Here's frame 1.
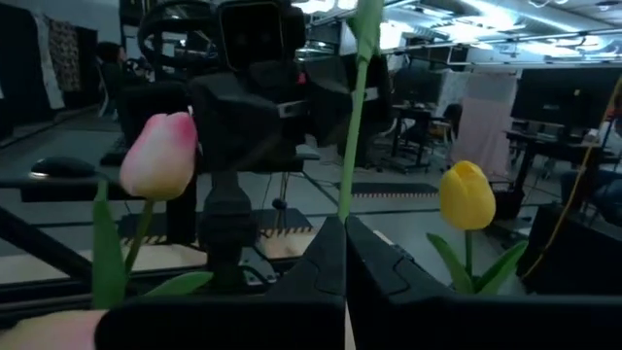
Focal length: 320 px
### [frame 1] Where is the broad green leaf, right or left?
right

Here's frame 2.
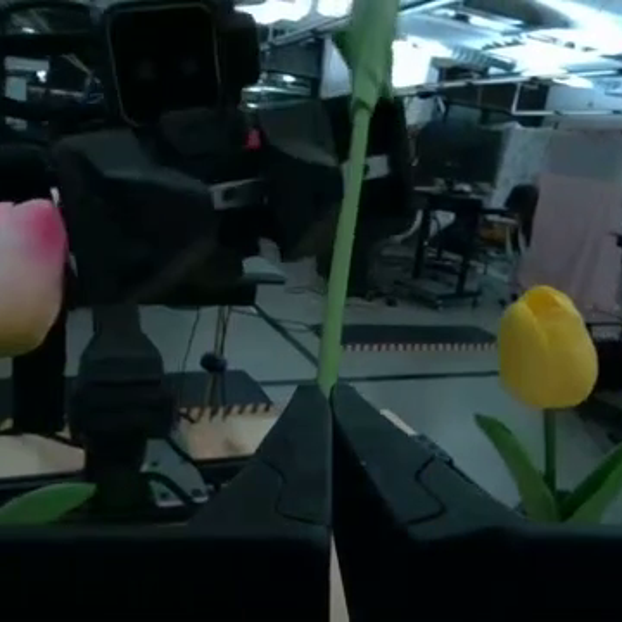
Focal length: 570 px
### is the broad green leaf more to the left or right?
right

